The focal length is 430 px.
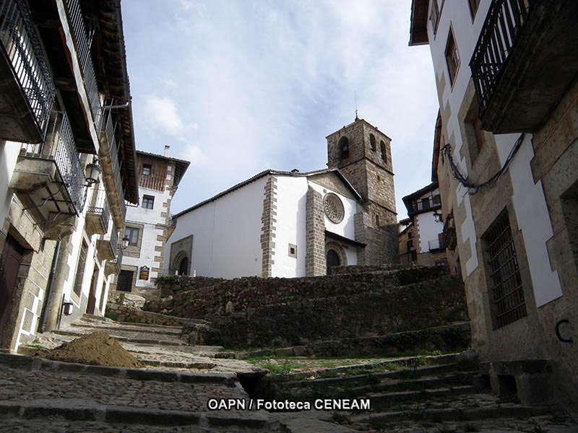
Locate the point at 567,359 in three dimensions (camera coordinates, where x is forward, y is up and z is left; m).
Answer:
(3.92, -1.29, -2.51)

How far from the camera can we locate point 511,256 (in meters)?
5.42

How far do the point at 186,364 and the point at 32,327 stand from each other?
3.03 m

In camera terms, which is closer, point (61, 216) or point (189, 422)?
point (189, 422)

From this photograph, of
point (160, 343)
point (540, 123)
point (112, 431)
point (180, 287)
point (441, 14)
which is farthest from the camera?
point (180, 287)

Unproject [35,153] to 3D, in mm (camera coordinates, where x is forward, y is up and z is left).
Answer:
(6672, 971, 3901)

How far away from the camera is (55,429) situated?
3039mm

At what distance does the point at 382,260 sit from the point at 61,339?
69.0ft

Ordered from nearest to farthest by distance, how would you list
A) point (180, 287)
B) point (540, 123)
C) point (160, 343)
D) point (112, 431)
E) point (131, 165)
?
point (112, 431) < point (540, 123) < point (160, 343) < point (131, 165) < point (180, 287)

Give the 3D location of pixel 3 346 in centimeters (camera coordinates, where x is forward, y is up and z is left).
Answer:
(675, -203, 443)

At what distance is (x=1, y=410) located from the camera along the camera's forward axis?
10.7ft

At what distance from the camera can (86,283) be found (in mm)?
12039

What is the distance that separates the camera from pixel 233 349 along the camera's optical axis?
421 inches

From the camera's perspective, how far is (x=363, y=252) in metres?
26.0

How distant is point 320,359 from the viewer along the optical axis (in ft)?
30.6

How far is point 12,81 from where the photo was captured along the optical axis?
4430 millimetres

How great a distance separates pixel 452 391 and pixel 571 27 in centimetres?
396

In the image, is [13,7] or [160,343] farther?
[160,343]

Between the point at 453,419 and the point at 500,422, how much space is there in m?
0.40

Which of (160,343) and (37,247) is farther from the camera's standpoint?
(160,343)

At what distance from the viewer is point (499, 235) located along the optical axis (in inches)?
227

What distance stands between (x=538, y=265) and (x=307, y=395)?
2.89 metres

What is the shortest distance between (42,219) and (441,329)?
8.39 metres
